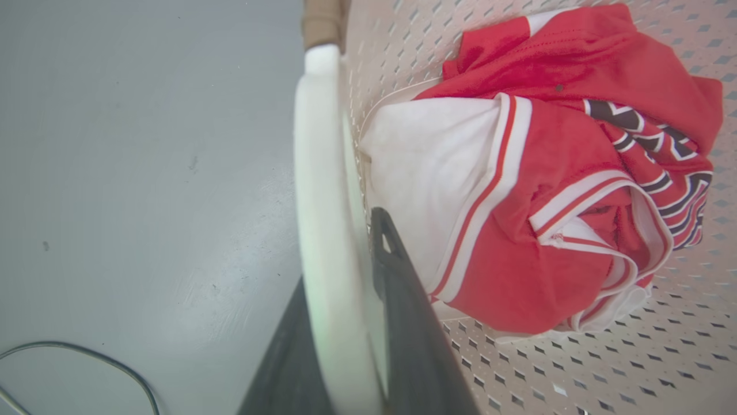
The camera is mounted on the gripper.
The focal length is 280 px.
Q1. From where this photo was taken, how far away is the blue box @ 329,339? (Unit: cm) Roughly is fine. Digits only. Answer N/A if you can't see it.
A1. N/A

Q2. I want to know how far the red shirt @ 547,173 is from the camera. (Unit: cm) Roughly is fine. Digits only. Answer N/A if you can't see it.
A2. 18

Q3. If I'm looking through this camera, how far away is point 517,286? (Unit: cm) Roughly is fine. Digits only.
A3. 19

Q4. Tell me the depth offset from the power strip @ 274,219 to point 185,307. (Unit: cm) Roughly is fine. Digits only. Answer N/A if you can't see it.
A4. N/A

